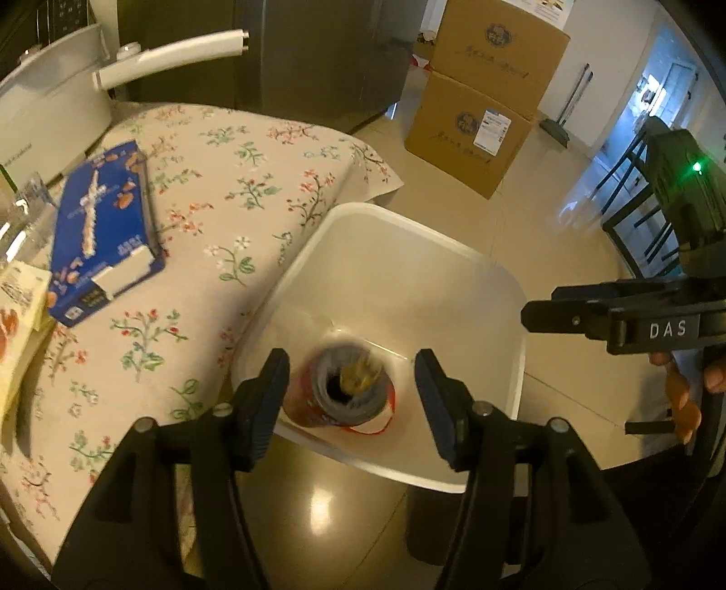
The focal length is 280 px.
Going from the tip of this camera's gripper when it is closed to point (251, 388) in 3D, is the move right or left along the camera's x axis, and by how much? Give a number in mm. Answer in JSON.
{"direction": "left", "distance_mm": 34}

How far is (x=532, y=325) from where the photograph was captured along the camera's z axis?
0.453 feet

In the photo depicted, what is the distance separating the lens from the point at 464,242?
65.6 centimetres

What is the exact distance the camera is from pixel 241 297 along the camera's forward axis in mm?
150

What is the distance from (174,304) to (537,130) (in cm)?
237.2

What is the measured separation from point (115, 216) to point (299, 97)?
0.472 metres

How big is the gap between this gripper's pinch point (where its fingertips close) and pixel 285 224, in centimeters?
10.1

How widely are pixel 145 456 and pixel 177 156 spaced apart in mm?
262

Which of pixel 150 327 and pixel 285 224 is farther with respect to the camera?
pixel 285 224

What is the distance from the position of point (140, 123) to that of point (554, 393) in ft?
3.025

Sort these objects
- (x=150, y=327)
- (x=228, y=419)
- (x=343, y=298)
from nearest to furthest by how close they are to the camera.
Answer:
(x=228, y=419) < (x=150, y=327) < (x=343, y=298)

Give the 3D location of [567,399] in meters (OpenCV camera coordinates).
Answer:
(0.521, 0.274, 0.478)

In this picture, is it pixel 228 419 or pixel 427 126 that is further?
pixel 427 126

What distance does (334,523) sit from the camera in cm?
31.1

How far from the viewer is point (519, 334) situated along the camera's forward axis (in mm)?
226

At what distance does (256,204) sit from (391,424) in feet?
1.178

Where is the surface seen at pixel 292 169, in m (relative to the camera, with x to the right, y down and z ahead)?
(-0.048, -0.095, 0.212)

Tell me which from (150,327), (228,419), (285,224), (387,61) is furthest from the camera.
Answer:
(387,61)

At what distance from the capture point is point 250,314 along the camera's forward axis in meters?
0.155

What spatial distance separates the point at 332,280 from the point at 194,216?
200 millimetres

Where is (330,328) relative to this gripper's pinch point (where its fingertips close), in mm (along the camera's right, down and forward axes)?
(-33, 35, 320)

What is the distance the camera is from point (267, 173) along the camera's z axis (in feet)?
0.679

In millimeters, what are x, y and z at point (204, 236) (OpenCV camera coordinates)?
(-98, -33, 166)

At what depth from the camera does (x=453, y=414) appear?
73mm

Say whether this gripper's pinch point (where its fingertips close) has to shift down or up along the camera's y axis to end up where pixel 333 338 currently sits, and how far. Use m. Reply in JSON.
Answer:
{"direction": "down", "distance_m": 0.052}

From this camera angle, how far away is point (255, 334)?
182 mm

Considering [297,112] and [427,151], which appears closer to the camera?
[297,112]
